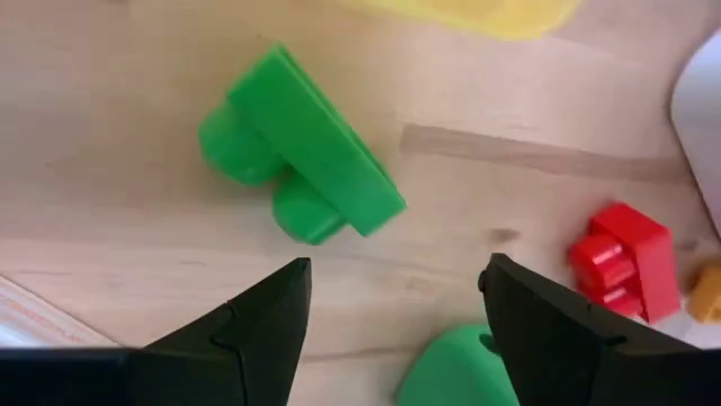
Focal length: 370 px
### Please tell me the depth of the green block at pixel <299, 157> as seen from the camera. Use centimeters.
about 10.6 cm

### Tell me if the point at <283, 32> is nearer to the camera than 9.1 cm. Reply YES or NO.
NO

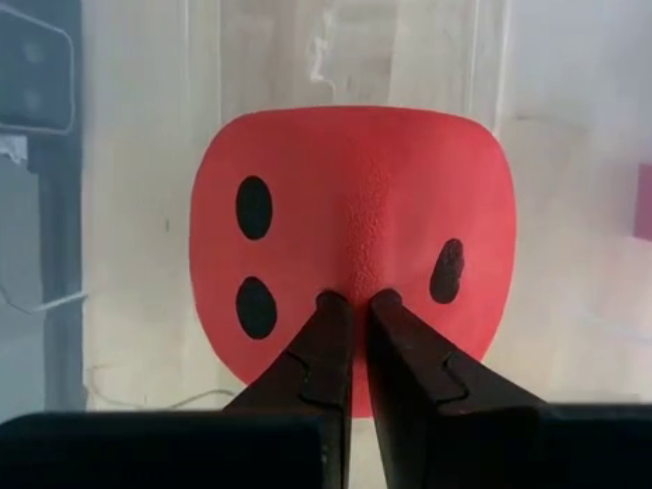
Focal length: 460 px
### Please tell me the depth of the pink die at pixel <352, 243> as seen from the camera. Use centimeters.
about 10.5 cm

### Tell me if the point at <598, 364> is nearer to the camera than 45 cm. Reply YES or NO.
YES

